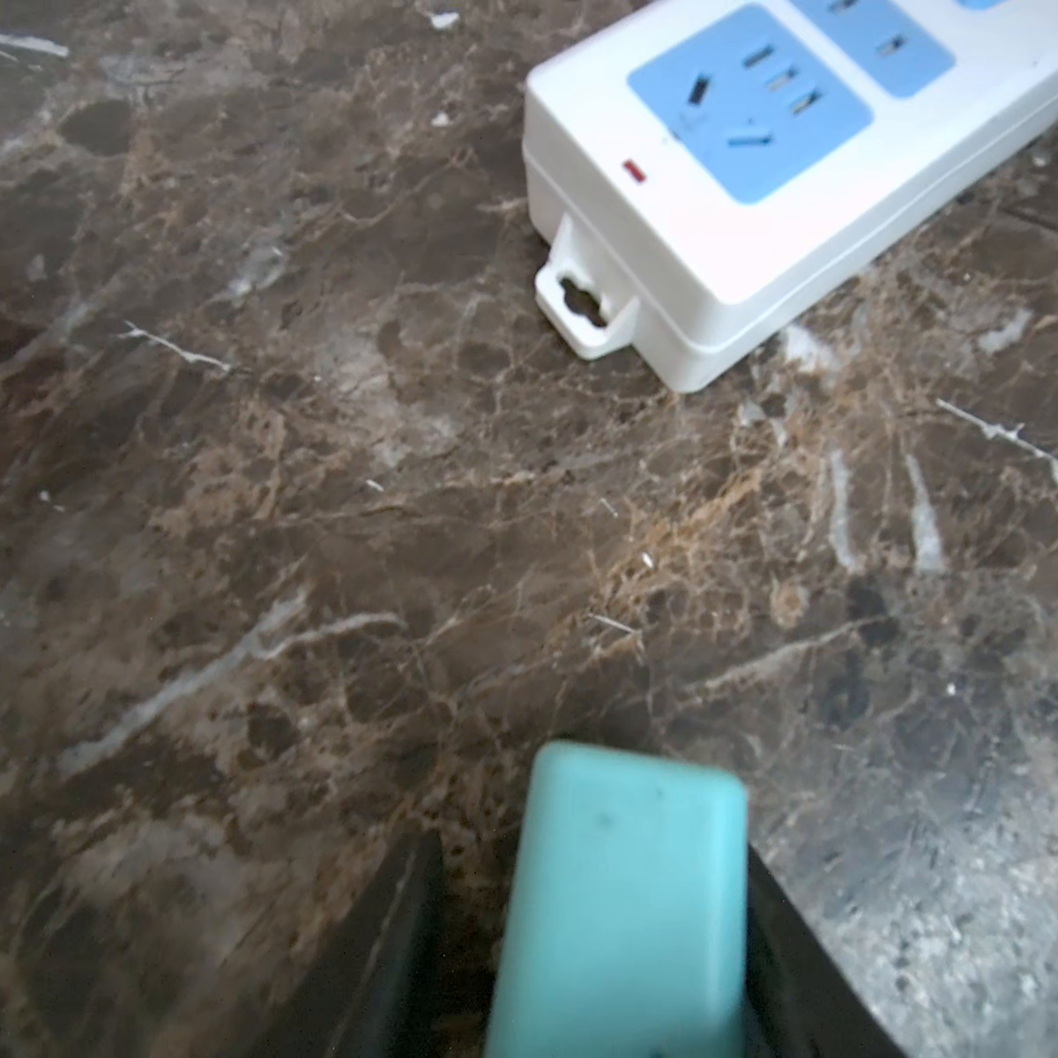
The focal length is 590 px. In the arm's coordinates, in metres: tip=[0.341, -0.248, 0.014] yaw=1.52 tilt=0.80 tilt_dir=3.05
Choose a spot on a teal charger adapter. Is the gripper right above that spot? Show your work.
Teal charger adapter: at (623, 905)
Where the gripper would land: (570, 863)
Gap right in the picture ≈ 0.005 m
Gap up in the picture ≈ 0.001 m
Picture right, in the arm's axes = (cos(yaw), sin(yaw)) = (cos(1.52), sin(1.52)) = (0.051, 0.999)
Picture up, in the arm's axes = (-sin(yaw), cos(yaw)) = (-0.999, 0.051)
Move = gap right * picture right + gap up * picture up = 0.005 * (0.051, 0.999) + 0.001 * (-0.999, 0.051) = (-0.001, 0.005) m
New position = tip + move = (0.341, -0.248) + (-0.001, 0.005) = (0.340, -0.243) m
Distance to move = sqrt((-0.001)^2 + 0.005^2) = 0.005 m
Lined up (within 0.02 m)? 0.005 < 0.02, so yes
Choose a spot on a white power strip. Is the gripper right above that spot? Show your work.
White power strip: at (784, 164)
Where the gripper would land: (570, 863)
Gap right in the picture ≈ 0.037 m
Gap up in the picture ≈ 0.107 m
Picture right, in the arm's axes = (cos(yaw), sin(yaw)) = (cos(1.52), sin(1.52)) = (0.051, 0.999)
Picture up, in the arm's axes = (-sin(yaw), cos(yaw)) = (-0.999, 0.051)
Move = gap right * picture right + gap up * picture up = 0.037 * (0.051, 0.999) + 0.107 * (-0.999, 0.051) = (-0.105, 0.042) m
New position = tip + move = (0.341, -0.248) + (-0.105, 0.042) = (0.236, -0.206) m
Distance to move = sqrt((-0.105)^2 + 0.042^2) = 0.113 m
Lined up (within 0.02 m)? 0.113 >= 0.02, so no
